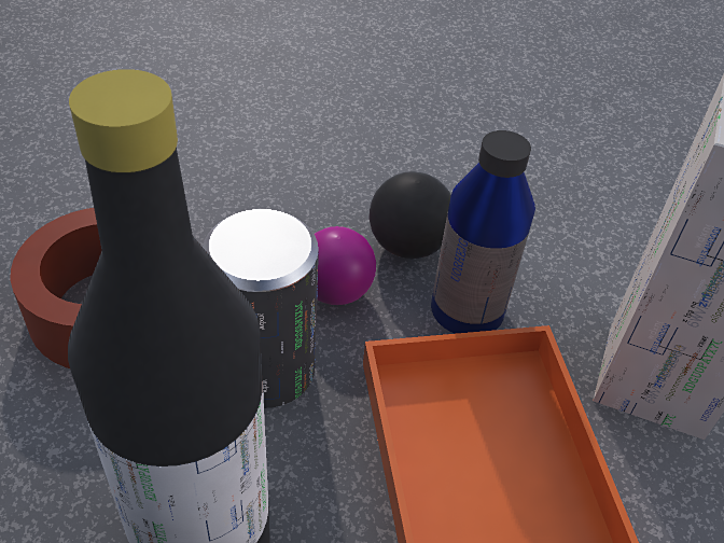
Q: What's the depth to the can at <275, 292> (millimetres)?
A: 438 mm
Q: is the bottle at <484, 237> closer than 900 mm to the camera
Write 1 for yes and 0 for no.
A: 1
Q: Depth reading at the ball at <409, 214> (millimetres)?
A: 578 mm
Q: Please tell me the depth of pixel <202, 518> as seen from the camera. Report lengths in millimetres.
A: 360 mm
